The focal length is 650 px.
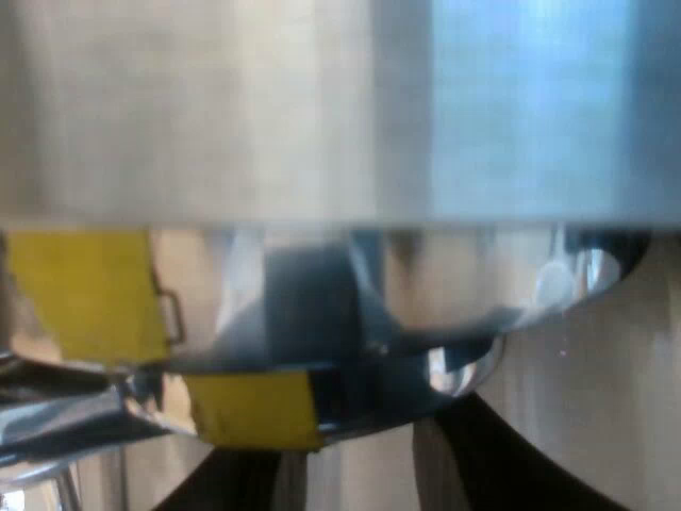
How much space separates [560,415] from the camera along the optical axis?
163 mm

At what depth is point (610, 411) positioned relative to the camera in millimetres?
159

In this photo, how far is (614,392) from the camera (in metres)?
0.157

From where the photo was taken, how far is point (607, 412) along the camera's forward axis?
0.522 feet

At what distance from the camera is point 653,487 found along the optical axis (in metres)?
0.161

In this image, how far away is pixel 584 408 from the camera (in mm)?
160

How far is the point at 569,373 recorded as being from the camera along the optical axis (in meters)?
0.159
